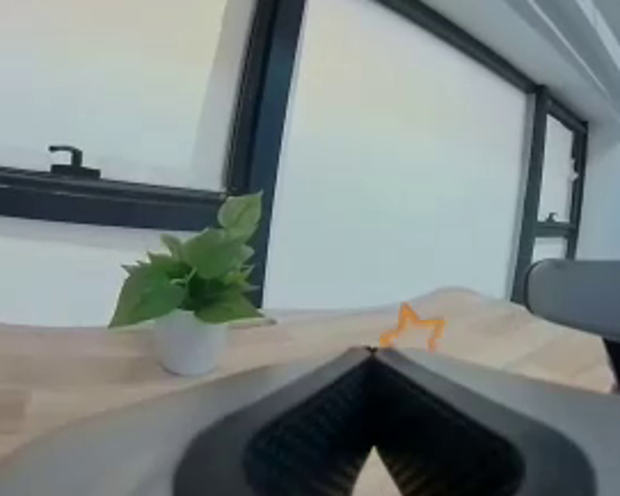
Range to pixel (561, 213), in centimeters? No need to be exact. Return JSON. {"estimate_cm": 202}
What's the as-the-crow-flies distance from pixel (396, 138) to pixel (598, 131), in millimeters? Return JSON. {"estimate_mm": 1957}
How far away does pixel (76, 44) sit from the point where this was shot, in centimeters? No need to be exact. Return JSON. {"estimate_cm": 65}
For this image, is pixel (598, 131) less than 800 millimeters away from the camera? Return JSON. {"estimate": false}
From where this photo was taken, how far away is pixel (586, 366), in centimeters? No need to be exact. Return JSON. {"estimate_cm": 49}
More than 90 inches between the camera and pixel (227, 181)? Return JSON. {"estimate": false}
